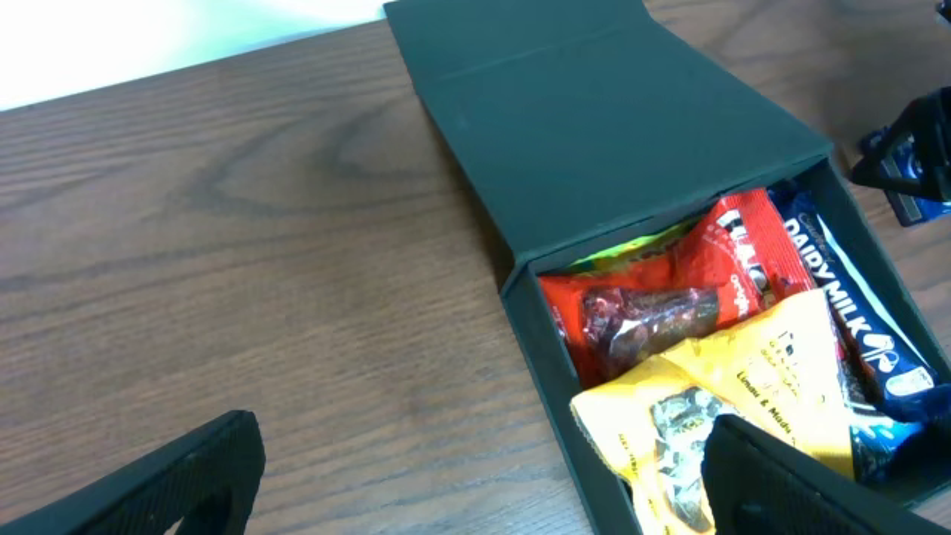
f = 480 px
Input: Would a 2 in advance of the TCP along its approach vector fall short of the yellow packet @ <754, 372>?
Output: yes
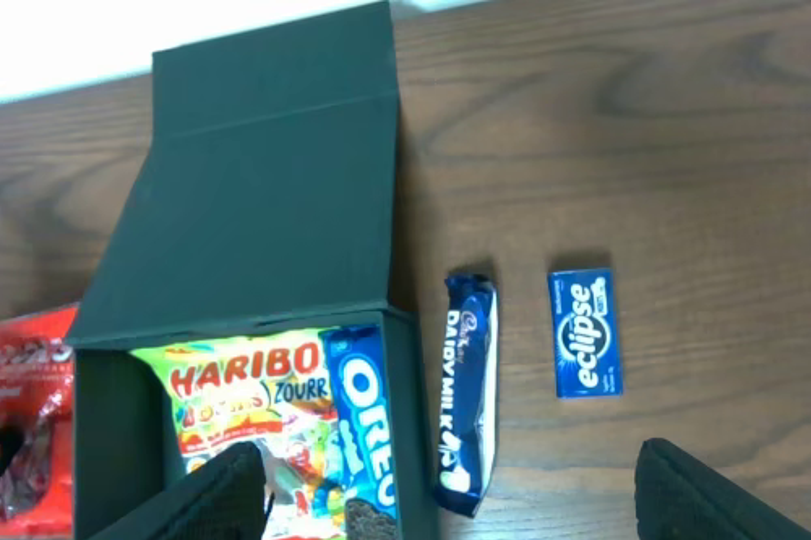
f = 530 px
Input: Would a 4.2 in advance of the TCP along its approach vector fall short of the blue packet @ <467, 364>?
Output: yes
